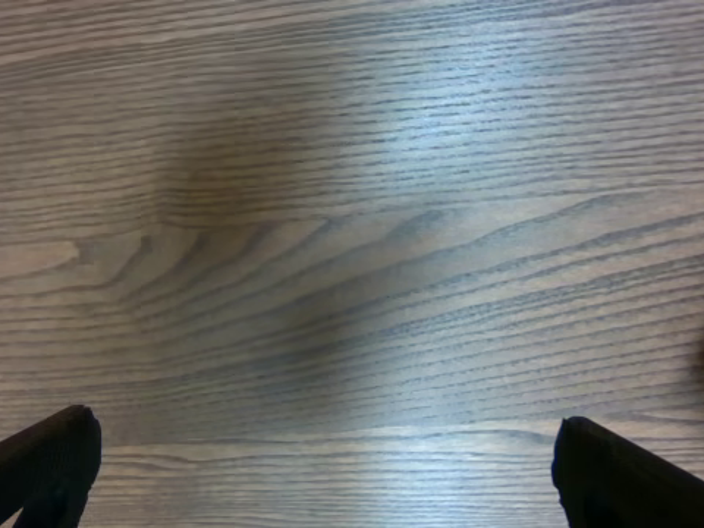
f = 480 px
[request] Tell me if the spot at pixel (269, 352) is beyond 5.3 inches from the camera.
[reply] yes
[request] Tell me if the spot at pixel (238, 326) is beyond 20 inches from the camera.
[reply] no
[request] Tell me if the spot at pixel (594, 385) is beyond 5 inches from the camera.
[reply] yes
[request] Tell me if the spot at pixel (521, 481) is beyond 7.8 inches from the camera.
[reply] yes
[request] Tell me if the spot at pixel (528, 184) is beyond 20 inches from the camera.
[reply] no
